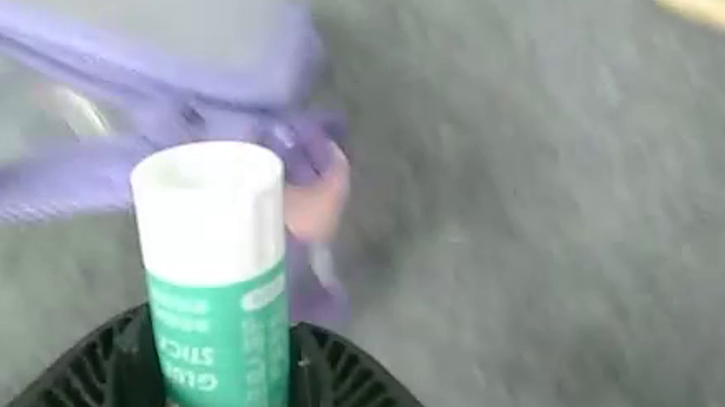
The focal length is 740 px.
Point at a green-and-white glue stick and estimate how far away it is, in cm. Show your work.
Location: (212, 333)
Edge pixels: (165, 380), (289, 375)
Apparent size = √((289 - 165)² + (380 - 375)²) = 124 px
Actual size ≈ 2.0 cm
Distance from the camera = focal length · actual size / apparent size = 740 · 2.0 / 124 = 11.9 cm
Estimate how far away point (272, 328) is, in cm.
11.8
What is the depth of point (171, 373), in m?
0.12
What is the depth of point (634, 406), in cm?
27.9
